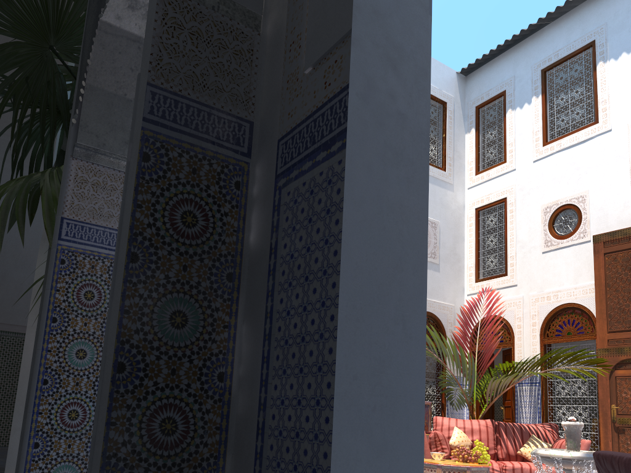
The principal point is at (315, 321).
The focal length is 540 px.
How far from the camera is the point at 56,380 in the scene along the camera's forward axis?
6.57 feet

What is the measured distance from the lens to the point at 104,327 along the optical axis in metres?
2.12

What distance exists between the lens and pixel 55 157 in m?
4.12

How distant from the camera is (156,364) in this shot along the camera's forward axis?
44.7 inches

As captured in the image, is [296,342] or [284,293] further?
[284,293]

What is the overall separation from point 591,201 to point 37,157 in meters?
5.09

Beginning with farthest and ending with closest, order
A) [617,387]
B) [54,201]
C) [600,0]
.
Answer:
[600,0] > [617,387] > [54,201]

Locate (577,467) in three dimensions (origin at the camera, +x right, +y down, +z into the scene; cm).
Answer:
(128, 71, 264)

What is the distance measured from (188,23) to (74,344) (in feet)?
4.16

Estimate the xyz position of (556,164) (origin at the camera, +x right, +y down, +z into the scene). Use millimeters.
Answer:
(2654, -1728, 5938)

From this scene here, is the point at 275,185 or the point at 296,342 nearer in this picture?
the point at 296,342

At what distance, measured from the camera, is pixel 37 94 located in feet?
10.2

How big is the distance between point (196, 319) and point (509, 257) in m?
5.72

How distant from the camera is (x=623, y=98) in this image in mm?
5412

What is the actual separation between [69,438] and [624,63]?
612 centimetres

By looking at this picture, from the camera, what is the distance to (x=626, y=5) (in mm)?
5522

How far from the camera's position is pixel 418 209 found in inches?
29.7

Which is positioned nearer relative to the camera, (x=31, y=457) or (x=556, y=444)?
(x=31, y=457)

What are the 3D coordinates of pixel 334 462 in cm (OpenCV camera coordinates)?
(2, 16, 63)

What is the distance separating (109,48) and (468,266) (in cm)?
537

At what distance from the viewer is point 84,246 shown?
211cm

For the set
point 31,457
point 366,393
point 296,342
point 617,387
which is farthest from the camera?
point 617,387

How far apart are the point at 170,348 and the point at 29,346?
130 inches
